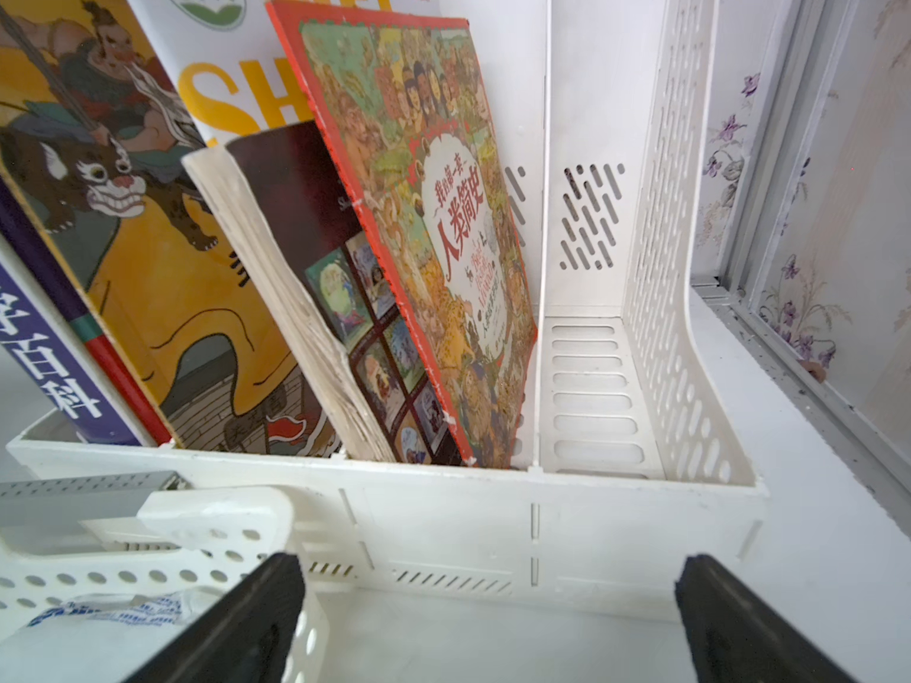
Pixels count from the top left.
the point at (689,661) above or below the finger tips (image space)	Below.
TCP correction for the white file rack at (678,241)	Right by 0.119 m / up by 0.033 m.
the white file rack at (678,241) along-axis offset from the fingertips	0.187 m.
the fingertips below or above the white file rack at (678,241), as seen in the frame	Below.
